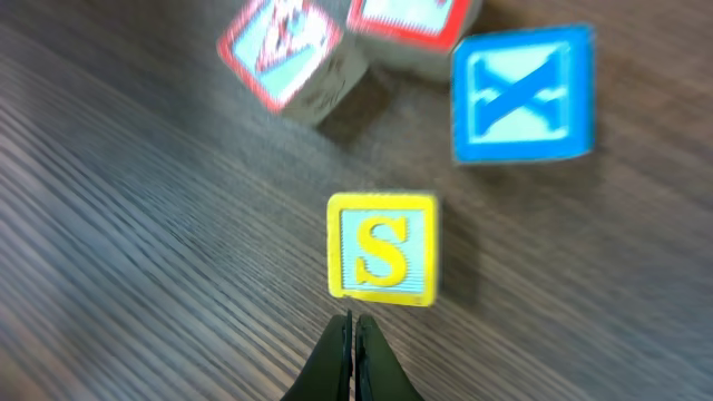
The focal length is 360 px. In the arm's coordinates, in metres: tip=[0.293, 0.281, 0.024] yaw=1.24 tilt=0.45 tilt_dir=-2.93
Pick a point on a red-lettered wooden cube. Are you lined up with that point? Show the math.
Red-lettered wooden cube: pixel (409, 31)
Spot straight below the gripper: (377, 291)
Gap right in the picture ≈ 0.014 m
Gap up in the picture ≈ 0.078 m
Picture right, in the arm's axes = (cos(yaw), sin(yaw)) = (cos(1.24), sin(1.24)) = (0.325, 0.946)
Picture up, in the arm's axes = (-sin(yaw), cos(yaw)) = (-0.946, 0.325)
Move = gap right · picture right + gap up · picture up = 0.014 · (0.325, 0.946) + 0.078 · (-0.946, 0.325) = (-0.069, 0.039) m
Goal = tip + move = (0.293, 0.281) + (-0.069, 0.039) = (0.224, 0.320) m
Distance to move = √((-0.069)² + 0.039²) = 0.079 m
Lined up (within 0.02 m)? 0.079 ≥ 0.02, so no
